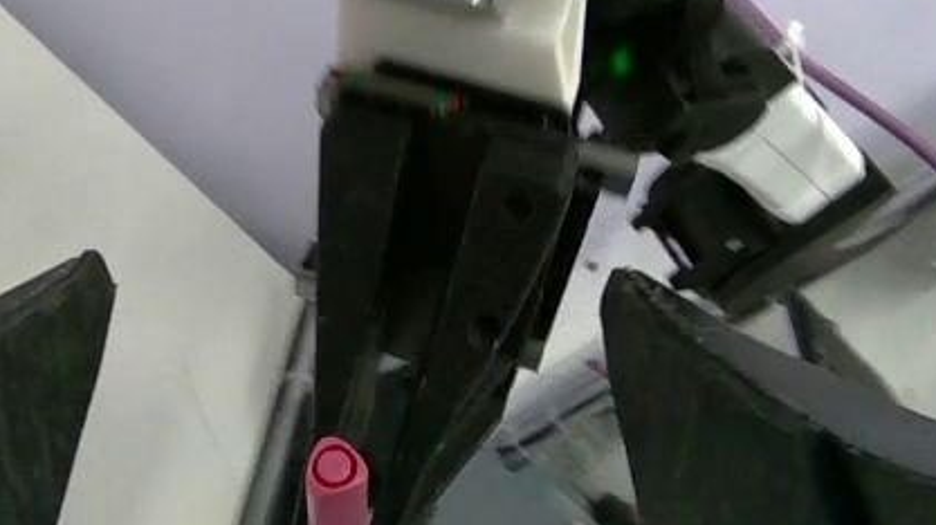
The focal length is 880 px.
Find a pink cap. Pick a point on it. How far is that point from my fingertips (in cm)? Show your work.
Where the fingertips would meet: pixel (354, 283), depth ~ 14.9 cm
Pink cap: pixel (335, 465), depth ~ 18.3 cm
Ahead = object depth - fingertip depth = 18.3 - 14.9 = 3.4 cm
Right of the fingertips ~ -0.5 cm
Down from the fingertips ~ 4.2 cm
Straight-line distance = sqrt(ahead**2 + right**2 + down**2) = sqrt(3.4**2 + (-0.5)**2 + 4.2**2) = 5.4 cm
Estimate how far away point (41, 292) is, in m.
0.123
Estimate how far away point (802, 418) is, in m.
0.084
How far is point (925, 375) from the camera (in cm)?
105.5
